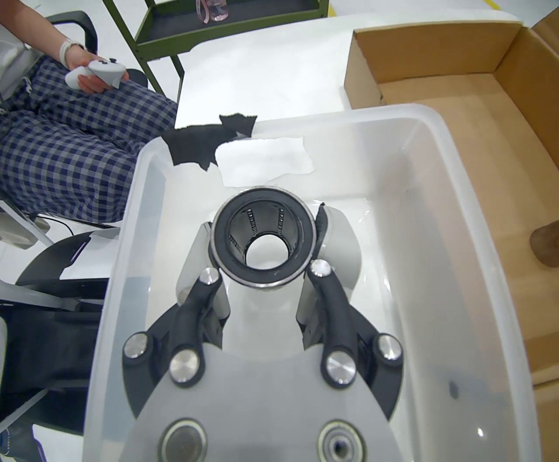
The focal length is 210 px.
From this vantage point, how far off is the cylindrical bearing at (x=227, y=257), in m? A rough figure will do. 0.10 m from the camera.
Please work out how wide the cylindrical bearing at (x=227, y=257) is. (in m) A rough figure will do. Just about 0.05 m.
